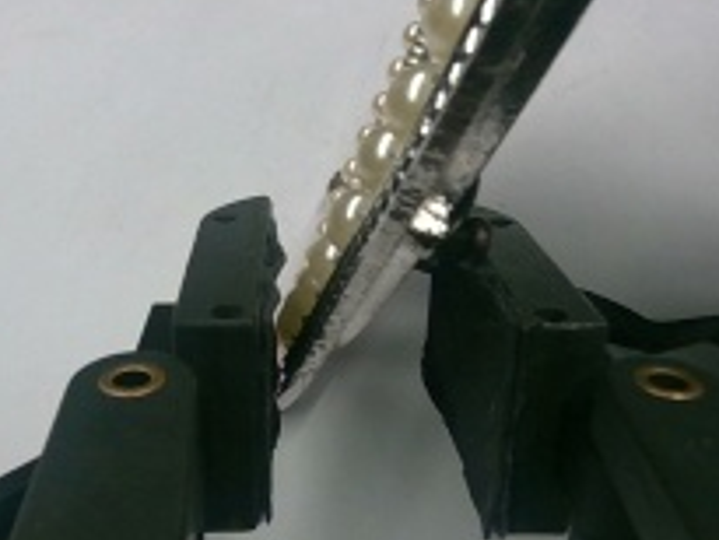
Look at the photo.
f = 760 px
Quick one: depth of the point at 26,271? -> 190 millimetres
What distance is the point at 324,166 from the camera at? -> 208 millimetres
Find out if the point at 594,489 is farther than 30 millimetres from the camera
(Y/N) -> Y
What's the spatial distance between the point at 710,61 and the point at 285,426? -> 163 millimetres
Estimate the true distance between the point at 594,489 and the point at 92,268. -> 147 millimetres
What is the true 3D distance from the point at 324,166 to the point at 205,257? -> 115 millimetres
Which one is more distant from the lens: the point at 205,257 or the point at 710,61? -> The point at 710,61
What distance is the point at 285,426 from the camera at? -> 156 millimetres
